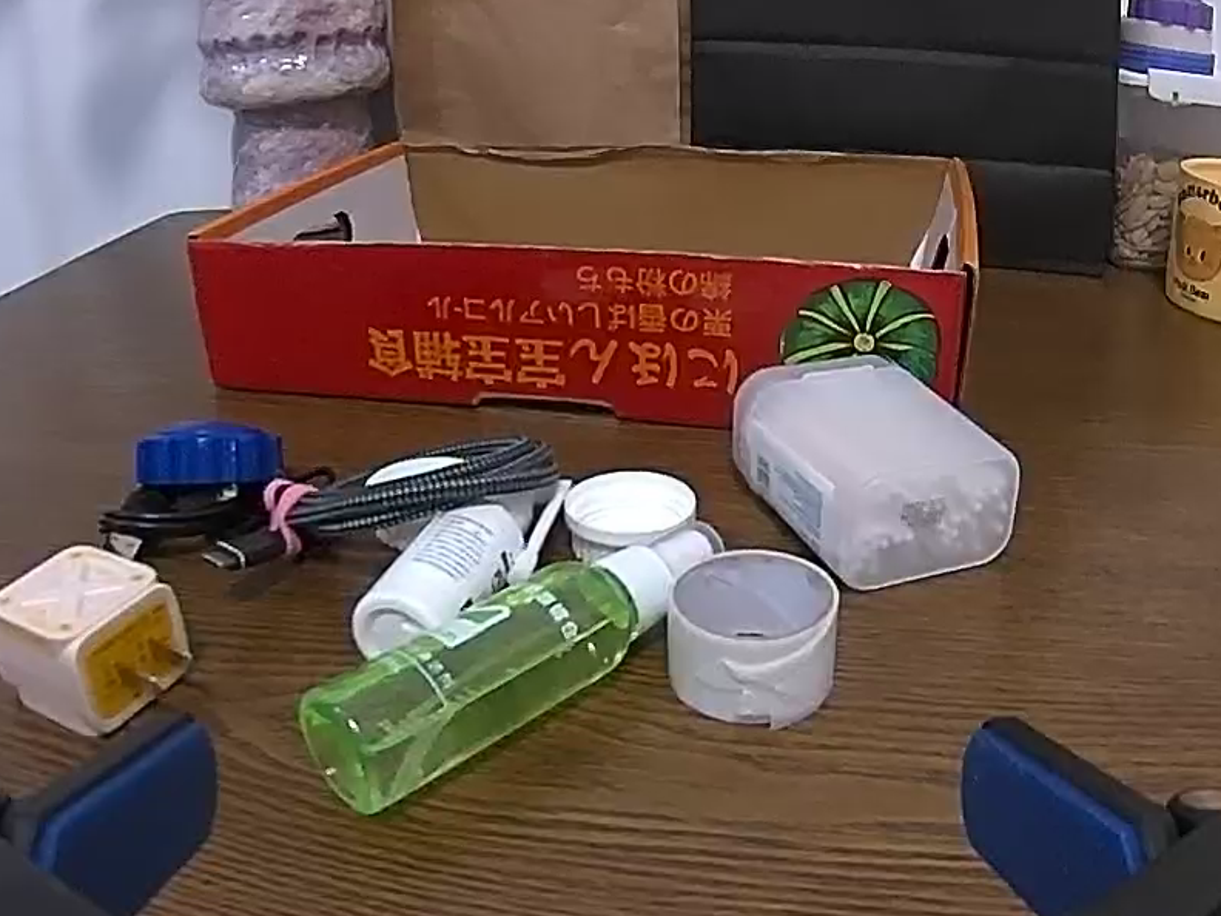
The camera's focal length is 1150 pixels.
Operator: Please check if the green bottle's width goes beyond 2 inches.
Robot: no
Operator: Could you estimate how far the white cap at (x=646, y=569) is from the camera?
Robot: ~12.2 inches
